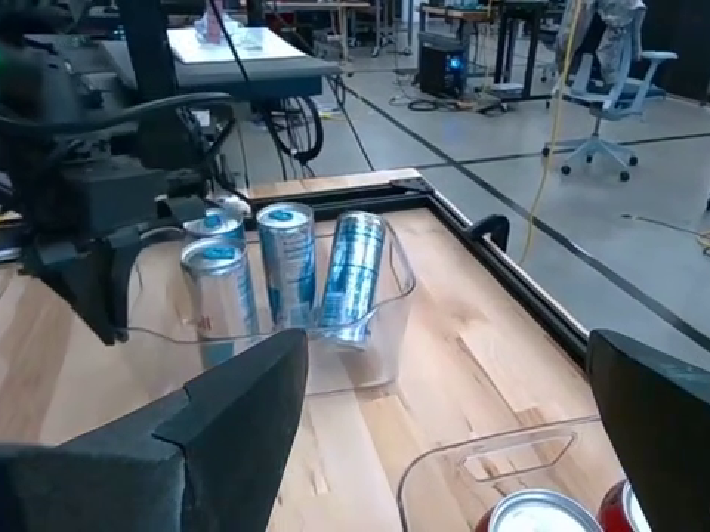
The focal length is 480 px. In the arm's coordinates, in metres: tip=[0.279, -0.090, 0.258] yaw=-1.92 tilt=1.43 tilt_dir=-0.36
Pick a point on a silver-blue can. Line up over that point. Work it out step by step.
Silver-blue can: pixel (215, 265)
Going straight down, the gripper lands: below the image
Error right in the image ≈ -0.152 m
Error up in the image ≈ 0.242 m
Image right, in the arm's axes = (cos(yaw), sin(yaw)) = (cos(-1.92), sin(-1.92)) = (-0.342, -0.940)
Image up, in the arm's axes = (-sin(yaw), cos(yaw)) = (0.940, -0.342)
Move = error right × image right + error up × image up = -0.152 × (-0.342, -0.940) + 0.242 × (0.940, -0.342) = (0.279, 0.060) m
New position = tip + move = (0.279, -0.090) + (0.279, 0.060) = (0.558, -0.030) m
Length of the move = √(0.279² + 0.060²) = 0.285 m
Lined up to begin with (within 0.02 m)? 0.285 ≥ 0.02, so no
